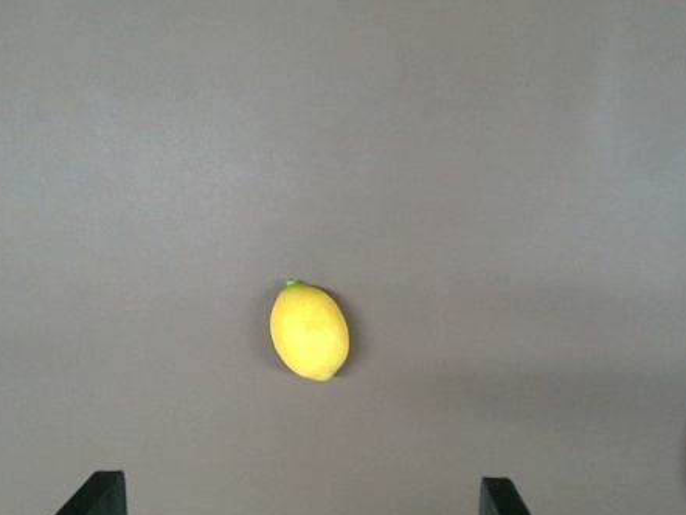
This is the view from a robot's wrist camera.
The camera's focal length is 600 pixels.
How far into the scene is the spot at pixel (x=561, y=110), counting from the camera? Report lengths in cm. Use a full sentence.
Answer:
The distance between the lens and the spot at pixel (x=561, y=110) is 55.4 cm.
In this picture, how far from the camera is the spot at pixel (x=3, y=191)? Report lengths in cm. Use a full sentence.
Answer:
The range from the camera to the spot at pixel (x=3, y=191) is 57.1 cm.
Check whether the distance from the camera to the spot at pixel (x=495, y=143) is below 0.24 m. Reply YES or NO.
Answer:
NO
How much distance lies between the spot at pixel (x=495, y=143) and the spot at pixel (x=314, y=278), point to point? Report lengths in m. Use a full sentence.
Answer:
The straight-line distance between the spot at pixel (x=495, y=143) and the spot at pixel (x=314, y=278) is 0.209 m.
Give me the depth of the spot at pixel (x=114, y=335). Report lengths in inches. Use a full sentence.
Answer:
From where the picture was taken, the spot at pixel (x=114, y=335) is about 22.6 in away.
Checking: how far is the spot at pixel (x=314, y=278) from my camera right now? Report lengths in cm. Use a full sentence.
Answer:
The distance from the camera to the spot at pixel (x=314, y=278) is 56.7 cm.
